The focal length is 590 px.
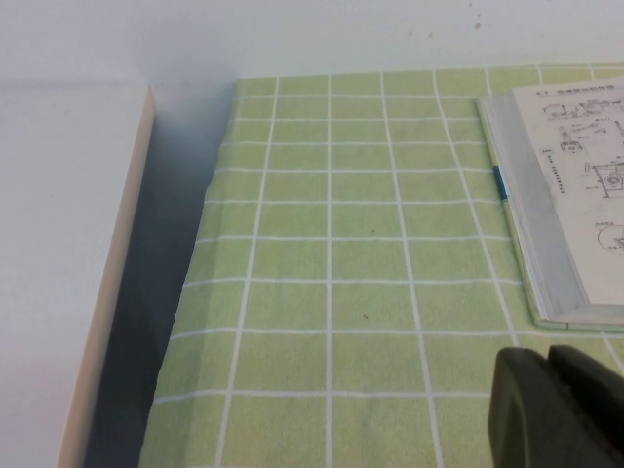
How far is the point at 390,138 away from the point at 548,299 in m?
0.215

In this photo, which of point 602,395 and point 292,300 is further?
point 292,300

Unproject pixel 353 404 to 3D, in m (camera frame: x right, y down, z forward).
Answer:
(0.023, 0.083, 0.302)

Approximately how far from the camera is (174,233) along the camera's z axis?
75.2 centimetres

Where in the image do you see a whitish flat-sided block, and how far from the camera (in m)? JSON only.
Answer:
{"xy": [68, 264], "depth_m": 0.398}

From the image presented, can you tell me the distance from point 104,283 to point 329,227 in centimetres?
15.6

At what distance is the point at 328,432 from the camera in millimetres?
291

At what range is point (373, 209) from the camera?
43.1 cm

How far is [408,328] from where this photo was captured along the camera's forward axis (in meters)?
0.340

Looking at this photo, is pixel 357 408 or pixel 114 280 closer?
pixel 357 408

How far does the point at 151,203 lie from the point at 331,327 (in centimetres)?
43.7

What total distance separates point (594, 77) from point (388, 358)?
1.369 feet

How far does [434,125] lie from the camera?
52.3 centimetres

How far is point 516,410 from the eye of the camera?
95 mm

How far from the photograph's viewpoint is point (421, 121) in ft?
1.740

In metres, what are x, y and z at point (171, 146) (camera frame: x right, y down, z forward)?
(-0.154, -0.107, 0.663)

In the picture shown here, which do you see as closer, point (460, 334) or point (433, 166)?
point (460, 334)

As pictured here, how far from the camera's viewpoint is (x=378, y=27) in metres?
0.576
